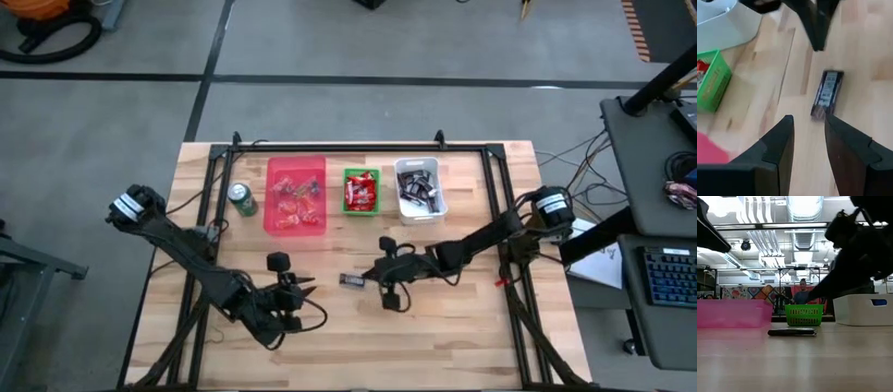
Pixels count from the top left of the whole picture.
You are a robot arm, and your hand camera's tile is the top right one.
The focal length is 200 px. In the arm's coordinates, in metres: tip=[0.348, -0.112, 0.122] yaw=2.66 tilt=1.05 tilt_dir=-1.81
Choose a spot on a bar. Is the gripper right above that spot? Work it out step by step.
Bar: pixel (827, 93)
Where the gripper would land: (848, 175)
Gap right in the image ≈ -0.009 m
Gap up in the image ≈ 0.100 m
Image right, in the arm's axes = (cos(yaw), sin(yaw)) = (cos(2.66), sin(2.66)) = (-0.886, 0.463)
Image up, in the arm's axes = (-sin(yaw), cos(yaw)) = (-0.463, -0.886)
Move = gap right * image right + gap up * image up = -0.009 * (-0.886, 0.463) + 0.100 * (-0.463, -0.886) = (-0.038, -0.093) m
New position = tip + move = (0.348, -0.112) + (-0.038, -0.093) = (0.310, -0.205) m
Distance to move = sqrt((-0.038)^2 + (-0.093)^2) = 0.100 m
Lined up (within 0.02 m)? 0.100 >= 0.02, so no
